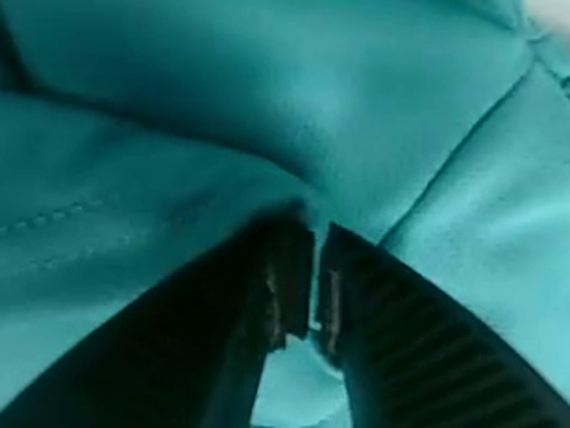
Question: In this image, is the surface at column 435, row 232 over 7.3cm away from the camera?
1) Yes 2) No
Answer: 1)

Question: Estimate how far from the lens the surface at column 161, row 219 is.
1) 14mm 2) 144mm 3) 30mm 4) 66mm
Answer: 2)

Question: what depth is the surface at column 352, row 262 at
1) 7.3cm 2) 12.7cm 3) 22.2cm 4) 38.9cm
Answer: 2)

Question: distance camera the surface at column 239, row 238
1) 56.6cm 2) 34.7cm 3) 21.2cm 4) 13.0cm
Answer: 4)

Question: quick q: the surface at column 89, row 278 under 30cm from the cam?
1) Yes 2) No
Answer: 1)

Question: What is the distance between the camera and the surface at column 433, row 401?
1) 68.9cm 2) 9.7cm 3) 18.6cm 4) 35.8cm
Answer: 2)

